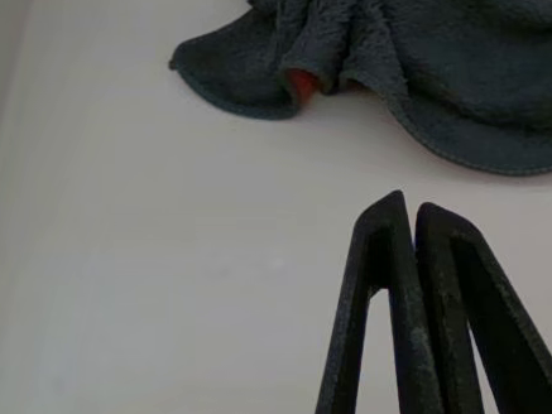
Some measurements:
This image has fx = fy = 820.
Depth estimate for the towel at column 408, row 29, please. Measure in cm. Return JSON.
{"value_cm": 32.1}

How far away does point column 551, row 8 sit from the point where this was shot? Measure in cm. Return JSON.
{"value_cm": 32.0}

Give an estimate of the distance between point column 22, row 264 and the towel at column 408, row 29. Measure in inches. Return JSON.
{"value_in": 6.8}

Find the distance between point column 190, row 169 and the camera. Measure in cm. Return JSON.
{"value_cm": 33.1}

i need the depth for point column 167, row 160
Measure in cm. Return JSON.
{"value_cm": 33.5}

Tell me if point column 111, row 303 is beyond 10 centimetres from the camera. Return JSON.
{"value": true}

